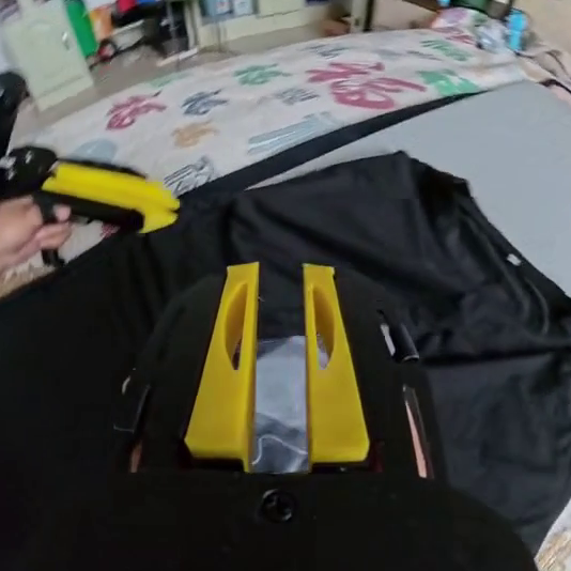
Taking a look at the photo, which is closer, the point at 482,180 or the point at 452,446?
the point at 452,446

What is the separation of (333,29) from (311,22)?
73.3 cm

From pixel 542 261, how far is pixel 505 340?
0.738 ft

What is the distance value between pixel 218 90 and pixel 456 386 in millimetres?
934

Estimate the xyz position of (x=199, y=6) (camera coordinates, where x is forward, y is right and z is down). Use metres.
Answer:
(2.328, -0.925, -2.972)

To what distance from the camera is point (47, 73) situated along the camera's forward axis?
71.86 inches

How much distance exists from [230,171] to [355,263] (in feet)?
1.054

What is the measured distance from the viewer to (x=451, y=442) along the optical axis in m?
0.318

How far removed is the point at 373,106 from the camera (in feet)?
2.377

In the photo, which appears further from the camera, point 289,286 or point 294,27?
point 294,27

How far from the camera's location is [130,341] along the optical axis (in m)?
0.384

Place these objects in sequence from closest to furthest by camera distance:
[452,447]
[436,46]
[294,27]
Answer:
[452,447], [436,46], [294,27]

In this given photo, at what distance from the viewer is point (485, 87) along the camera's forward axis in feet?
2.774

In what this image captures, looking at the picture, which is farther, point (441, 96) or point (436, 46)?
point (436, 46)

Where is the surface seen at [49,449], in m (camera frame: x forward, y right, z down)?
(0.299, -0.316, 0.223)

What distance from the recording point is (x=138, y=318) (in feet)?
1.320

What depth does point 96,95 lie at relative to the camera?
7.064 feet

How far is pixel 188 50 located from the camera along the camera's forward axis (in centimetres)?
250.6

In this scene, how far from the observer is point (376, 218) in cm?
47.3

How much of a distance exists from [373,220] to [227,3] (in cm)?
373.0

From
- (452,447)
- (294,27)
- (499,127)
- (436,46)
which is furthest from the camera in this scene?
(294,27)

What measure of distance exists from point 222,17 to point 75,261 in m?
3.623

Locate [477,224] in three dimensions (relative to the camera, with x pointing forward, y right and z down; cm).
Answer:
(47.1, 34.3, -10.7)
